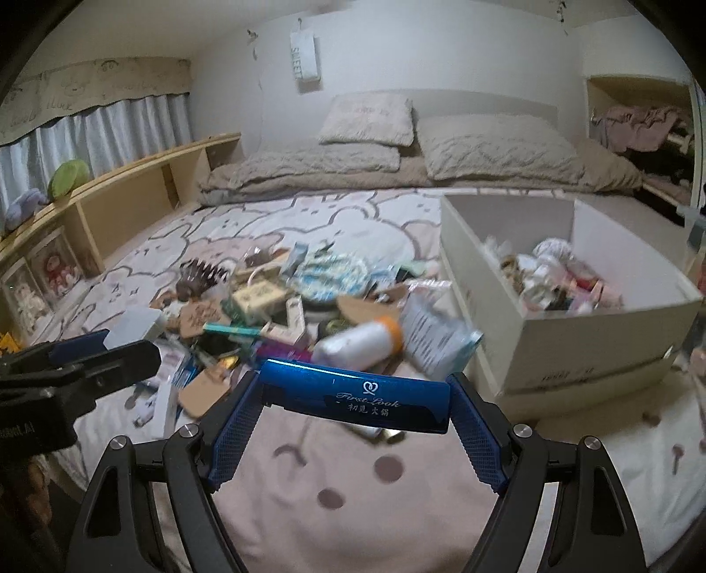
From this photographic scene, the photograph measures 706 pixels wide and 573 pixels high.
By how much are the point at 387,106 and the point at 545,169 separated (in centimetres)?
68.8

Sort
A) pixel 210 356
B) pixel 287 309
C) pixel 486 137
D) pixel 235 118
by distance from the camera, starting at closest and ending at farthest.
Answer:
pixel 210 356
pixel 287 309
pixel 486 137
pixel 235 118

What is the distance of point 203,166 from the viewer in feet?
3.311

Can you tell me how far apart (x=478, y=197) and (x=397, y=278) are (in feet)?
0.605

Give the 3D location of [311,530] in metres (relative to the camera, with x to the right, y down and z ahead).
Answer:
(-0.032, 0.165, 0.144)

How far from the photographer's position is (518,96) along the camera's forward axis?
0.885m

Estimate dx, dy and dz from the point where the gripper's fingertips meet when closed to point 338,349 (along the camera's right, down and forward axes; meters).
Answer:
(-0.016, 0.004, 0.102)

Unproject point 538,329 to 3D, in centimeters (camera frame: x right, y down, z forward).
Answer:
(10.8, 1.6, 13.5)

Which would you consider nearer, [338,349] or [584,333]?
[584,333]

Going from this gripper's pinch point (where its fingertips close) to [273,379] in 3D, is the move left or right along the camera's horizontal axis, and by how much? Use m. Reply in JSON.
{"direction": "left", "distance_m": 0.035}

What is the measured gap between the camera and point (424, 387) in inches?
4.01

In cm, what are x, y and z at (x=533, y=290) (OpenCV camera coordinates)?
(22.6, -1.6, 29.3)

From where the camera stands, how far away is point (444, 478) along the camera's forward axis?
0.544 feet

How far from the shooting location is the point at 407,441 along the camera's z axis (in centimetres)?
20.0

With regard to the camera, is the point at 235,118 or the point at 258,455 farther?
the point at 235,118

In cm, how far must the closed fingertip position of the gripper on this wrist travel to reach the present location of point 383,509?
11.7

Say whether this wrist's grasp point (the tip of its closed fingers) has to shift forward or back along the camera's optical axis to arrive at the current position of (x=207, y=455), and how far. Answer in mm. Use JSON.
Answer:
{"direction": "back", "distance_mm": 68}

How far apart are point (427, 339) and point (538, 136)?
1099mm

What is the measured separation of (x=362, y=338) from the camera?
0.250 m

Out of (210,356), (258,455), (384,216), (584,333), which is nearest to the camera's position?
(584,333)

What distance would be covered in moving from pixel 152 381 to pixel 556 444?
1.218 feet

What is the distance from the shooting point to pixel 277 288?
0.358 m

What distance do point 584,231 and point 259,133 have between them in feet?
4.949

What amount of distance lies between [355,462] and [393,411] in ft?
0.415

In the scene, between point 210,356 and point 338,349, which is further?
point 210,356

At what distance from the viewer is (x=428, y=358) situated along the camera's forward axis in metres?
0.246

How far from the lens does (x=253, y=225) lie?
2.449ft
